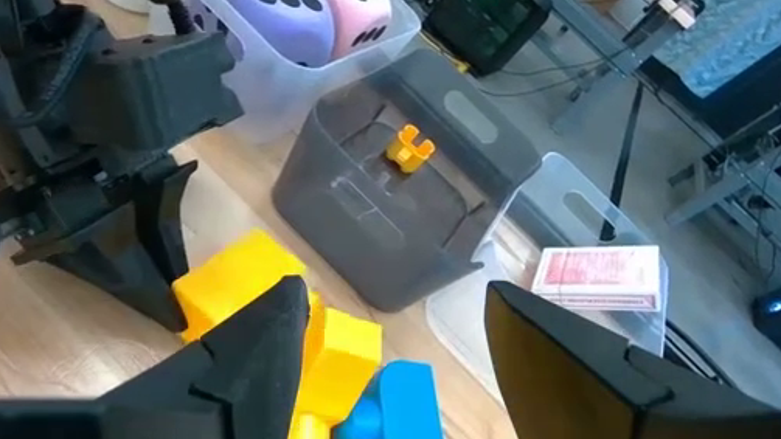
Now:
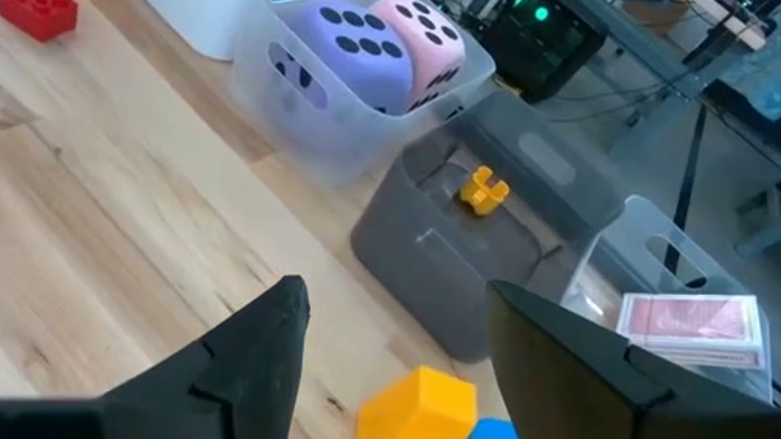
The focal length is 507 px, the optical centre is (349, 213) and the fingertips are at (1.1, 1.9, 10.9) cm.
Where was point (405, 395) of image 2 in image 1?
[313, 336]
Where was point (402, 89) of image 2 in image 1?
[323, 43]
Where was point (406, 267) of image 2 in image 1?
[327, 222]
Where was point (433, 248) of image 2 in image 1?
[356, 205]
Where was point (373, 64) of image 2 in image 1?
[291, 16]
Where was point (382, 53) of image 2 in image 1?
[301, 6]
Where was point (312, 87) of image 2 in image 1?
[230, 39]
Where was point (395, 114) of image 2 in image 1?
[314, 66]
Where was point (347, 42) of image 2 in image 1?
out of view
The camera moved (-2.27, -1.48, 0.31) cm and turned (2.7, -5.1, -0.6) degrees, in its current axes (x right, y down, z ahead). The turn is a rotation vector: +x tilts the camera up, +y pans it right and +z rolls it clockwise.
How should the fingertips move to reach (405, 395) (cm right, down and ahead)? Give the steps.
Same point in image 1: (313, 336)
Lens distortion: small
Corrected for the turn = (313, 336) rotated by (-2.7, 5.1, 0.6) degrees = (357, 361)
Shift in x = 357 - 405 = -48 px
Pixels from centre = 357 - 349 = 8 px
Depth = (focal length * move right - pixels from centre * move ahead) / shift = (507 * (-2.27) - 8 * 0.31) / (-48) = (-1150.89 - 2.48) / (-48) = -1153.37 / (-48) = 24.0 cm
Right of the camera = (x - centre x) * depth / focal length = (405 - 349) * 24.0 / 507 = 2.7 cm
Down from the camera = (y - centre y) * depth / focal length = (395 - 213) * 24.0 / 507 = 8.6 cm
Offset = (right, down, depth) - fingertips = (2.7, 8.6, 24.0) - (1.1, 1.9, 10.9) = (1.6, 6.7, 13.1) cm
Between the fingers? no
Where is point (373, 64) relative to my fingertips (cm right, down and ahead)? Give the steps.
Same point in image 1: (291, 16)
Lens distortion: small
Corrected for the turn = (291, 16) rotated by (-2.7, 5.1, 0.6) degrees = (339, 44)
Shift in x = 339 - 373 = -34 px
Pixels from centre = 339 - 349 = -10 px
Depth = (focal length * move right - pixels from centre * move ahead) / shift = (507 * (-2.27) - (-10) * 0.31) / (-34) = (-1150.89 - (-3.1)) / (-34) = -1147.79 / (-34) = 33.8 cm
Right of the camera = (x - centre x) * depth / focal length = (373 - 349) * 33.8 / 507 = 1.6 cm
Down from the camera = (y - centre y) * depth / focal length = (64 - 213) * 33.8 / 507 = -9.9 cm
Offset = (right, down, depth) - fingertips = (1.6, -9.9, 33.8) - (1.1, 1.9, 10.9) = (0.5, -11.8, 22.9) cm
Between the fingers? no
